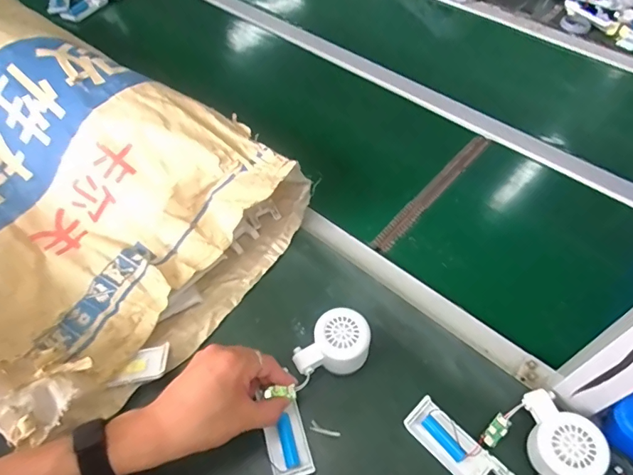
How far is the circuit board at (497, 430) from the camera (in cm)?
43.5
